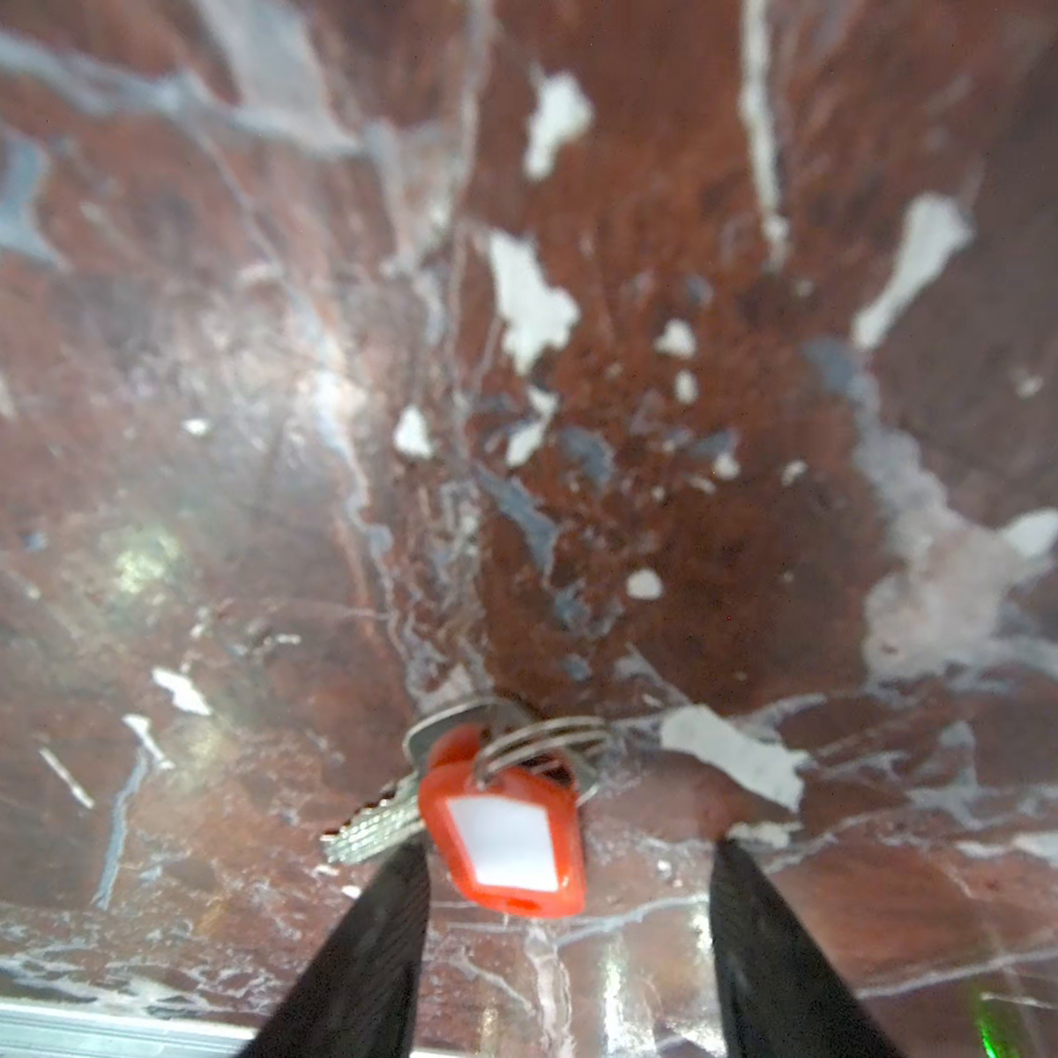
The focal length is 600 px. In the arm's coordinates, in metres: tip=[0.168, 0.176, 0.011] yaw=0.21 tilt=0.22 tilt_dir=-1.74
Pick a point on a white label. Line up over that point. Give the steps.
White label: at (503, 828)
Where the gripper would land: (554, 873)
Error right in the picture ≈ -0.007 m
Error up in the picture ≈ 0.017 m
Picture right, in the arm's axes = (cos(yaw), sin(yaw)) = (cos(0.21), sin(0.21)) = (0.978, 0.208)
Picture up, in the arm's axes = (-sin(yaw), cos(yaw)) = (-0.208, 0.978)
Move = error right × picture right + error up × picture up = -0.007 × (0.978, 0.208) + 0.017 × (-0.208, 0.978) = (-0.010, 0.015) m
New position = tip + move = (0.168, 0.176) + (-0.010, 0.015) = (0.158, 0.191) m
Distance to move = √((-0.010)² + 0.015²) = 0.018 m
Lined up before moving (within 0.02 m)? 0.018 < 0.02, so yes
